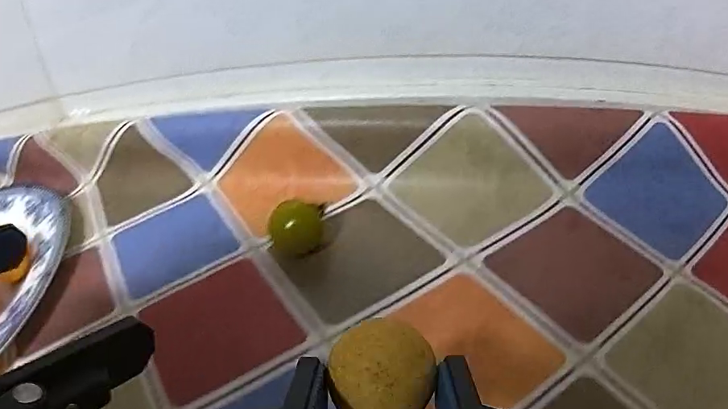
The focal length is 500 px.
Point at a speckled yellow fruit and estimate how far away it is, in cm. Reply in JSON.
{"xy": [380, 364], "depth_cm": 11.2}
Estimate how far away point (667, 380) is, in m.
0.173
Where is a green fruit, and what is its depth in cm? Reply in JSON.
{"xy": [295, 225], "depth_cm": 23.7}
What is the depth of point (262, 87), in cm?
29.6
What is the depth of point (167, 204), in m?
0.295
